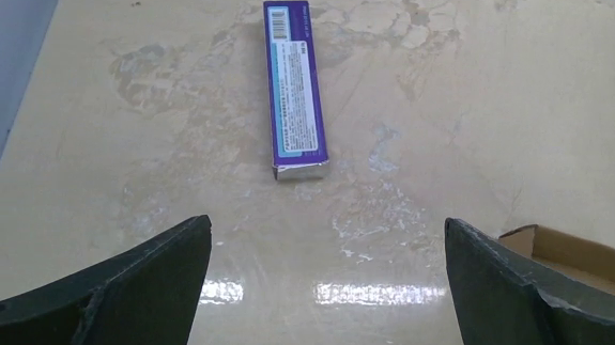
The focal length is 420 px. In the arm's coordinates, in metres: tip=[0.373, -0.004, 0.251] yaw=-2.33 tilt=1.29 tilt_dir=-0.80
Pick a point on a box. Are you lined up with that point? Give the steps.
Box: at (602, 267)
Spot straight below the gripper: (298, 302)
Error right in the picture ≈ 0.281 m
Error up in the picture ≈ 0.031 m
Picture right, in the arm's axes = (cos(yaw), sin(yaw)) = (cos(-2.33), sin(-2.33)) = (-0.688, -0.725)
Picture up, in the arm's axes = (-sin(yaw), cos(yaw)) = (0.725, -0.688)
Move = error right × picture right + error up × picture up = 0.281 × (-0.688, -0.725) + 0.031 × (0.725, -0.688) = (-0.171, -0.225) m
New position = tip + move = (0.373, -0.004) + (-0.171, -0.225) = (0.202, -0.229) m
Length of the move = √((-0.171)² + (-0.225)²) = 0.283 m
Lined up (within 0.02 m)? 0.283 ≥ 0.02, so no
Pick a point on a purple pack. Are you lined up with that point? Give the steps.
Purple pack: at (297, 136)
Spot straight below the gripper: (298, 302)
Error right in the picture ≈ -0.009 m
Error up in the picture ≈ 0.137 m
Picture right, in the arm's axes = (cos(yaw), sin(yaw)) = (cos(-2.33), sin(-2.33)) = (-0.688, -0.725)
Picture up, in the arm's axes = (-sin(yaw), cos(yaw)) = (0.725, -0.688)
Move = error right × picture right + error up × picture up = -0.009 × (-0.688, -0.725) + 0.137 × (0.725, -0.688) = (0.106, -0.088) m
New position = tip + move = (0.373, -0.004) + (0.106, -0.088) = (0.479, -0.092) m
Length of the move = √(0.106² + (-0.088)²) = 0.138 m
Lined up (within 0.02 m)? 0.138 ≥ 0.02, so no
